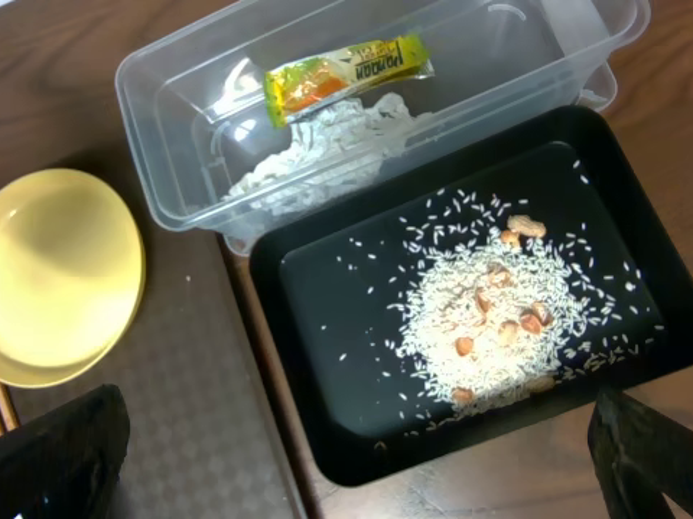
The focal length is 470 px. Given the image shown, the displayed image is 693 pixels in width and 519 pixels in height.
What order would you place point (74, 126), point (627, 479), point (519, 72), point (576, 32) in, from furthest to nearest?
point (74, 126) → point (519, 72) → point (576, 32) → point (627, 479)

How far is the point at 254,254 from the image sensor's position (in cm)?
35.2

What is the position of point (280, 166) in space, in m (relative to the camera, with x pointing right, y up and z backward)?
(-0.053, 0.075, -0.377)

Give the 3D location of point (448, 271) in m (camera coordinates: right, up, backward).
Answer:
(0.077, -0.009, -0.354)

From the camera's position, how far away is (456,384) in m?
0.339

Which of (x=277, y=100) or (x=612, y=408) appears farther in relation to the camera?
(x=277, y=100)

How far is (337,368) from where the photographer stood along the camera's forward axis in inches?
14.12

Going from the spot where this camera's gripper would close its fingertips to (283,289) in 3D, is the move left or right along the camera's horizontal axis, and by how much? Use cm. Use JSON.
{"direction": "left", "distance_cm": 5.1}

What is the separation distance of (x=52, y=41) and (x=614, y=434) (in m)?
0.565

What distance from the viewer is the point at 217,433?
14.46 inches

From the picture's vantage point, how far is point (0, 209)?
425 mm

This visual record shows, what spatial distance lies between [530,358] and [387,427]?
0.115m

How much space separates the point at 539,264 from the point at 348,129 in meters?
0.179

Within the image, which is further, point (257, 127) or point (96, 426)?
point (257, 127)

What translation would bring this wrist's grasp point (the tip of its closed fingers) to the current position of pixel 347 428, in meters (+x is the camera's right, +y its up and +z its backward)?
(0.000, -0.092, -0.255)

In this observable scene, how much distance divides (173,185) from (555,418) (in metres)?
0.310

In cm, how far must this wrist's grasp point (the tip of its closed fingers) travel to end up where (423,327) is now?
26.1

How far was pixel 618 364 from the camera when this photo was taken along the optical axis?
32.3 centimetres

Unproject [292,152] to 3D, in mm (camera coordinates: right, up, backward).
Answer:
(-43, 86, -376)

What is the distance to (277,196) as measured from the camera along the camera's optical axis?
317 mm

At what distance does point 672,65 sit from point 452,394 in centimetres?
30.0

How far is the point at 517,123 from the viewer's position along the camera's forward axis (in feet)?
1.082

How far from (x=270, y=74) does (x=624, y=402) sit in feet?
1.162

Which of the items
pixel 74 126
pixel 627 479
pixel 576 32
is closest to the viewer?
pixel 627 479

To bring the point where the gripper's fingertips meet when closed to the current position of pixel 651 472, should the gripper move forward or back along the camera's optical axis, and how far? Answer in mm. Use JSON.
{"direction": "back", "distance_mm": 23}

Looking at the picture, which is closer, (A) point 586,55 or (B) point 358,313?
(A) point 586,55

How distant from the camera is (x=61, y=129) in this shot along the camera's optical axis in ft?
1.450
